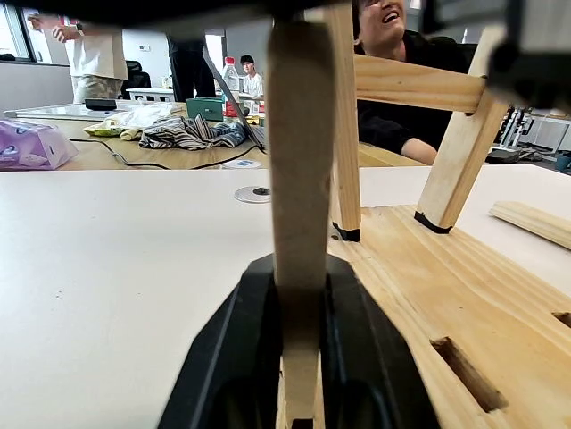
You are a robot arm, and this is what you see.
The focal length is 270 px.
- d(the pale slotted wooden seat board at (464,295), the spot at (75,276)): 26.2cm
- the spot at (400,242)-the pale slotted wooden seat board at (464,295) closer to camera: the pale slotted wooden seat board at (464,295)
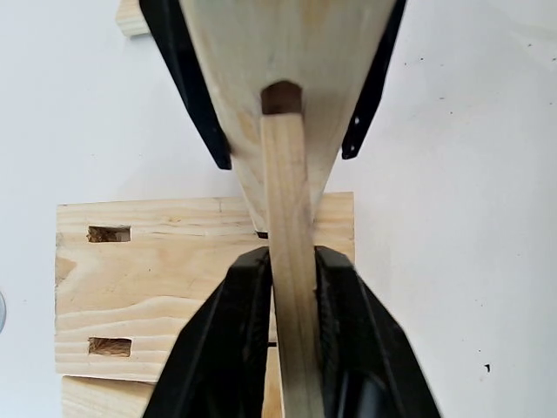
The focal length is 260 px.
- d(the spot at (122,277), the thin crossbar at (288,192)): 14.2cm
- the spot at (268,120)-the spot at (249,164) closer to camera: the spot at (268,120)
